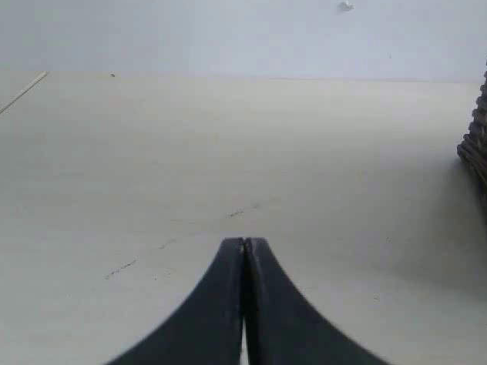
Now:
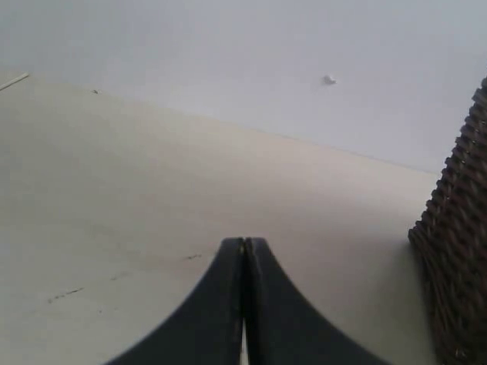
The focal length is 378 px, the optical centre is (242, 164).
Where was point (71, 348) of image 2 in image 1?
[134, 315]
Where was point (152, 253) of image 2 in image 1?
[195, 217]
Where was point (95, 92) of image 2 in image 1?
[112, 75]
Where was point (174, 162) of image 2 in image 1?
[200, 126]
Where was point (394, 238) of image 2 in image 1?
[442, 157]
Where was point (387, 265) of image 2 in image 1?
[438, 186]
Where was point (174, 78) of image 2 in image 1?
[184, 43]
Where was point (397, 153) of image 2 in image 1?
[434, 69]
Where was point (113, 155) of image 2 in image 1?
[140, 132]
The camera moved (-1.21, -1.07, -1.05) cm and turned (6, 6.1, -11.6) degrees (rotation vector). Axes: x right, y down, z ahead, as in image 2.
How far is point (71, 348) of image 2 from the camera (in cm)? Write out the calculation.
In image 1: (134, 315)
Lens distortion: small
Without the rotation = (134, 315) rotated by (-6, -6.1, 11.6) degrees = (47, 339)
Disparity in x = 47 - 71 = -24 px
Pixels from centre = 47 - 242 = -195 px
Depth = (focal length · move right - pixels from centre · move ahead) / disparity = (378 · (-1.21) - (-195) · (-1.05)) / (-24) = (-457.38 - 204.75) / (-24) = -662.13 / (-24) = 27.6 cm
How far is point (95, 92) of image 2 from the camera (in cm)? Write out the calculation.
In image 1: (112, 75)
Lens distortion: small
Without the rotation = (112, 75) rotated by (-6, -6.1, 11.6) degrees = (86, 84)
Disparity in x = 86 - 95 = -9 px, too small to triangulate
Depth by eye ≈ 68.2 cm
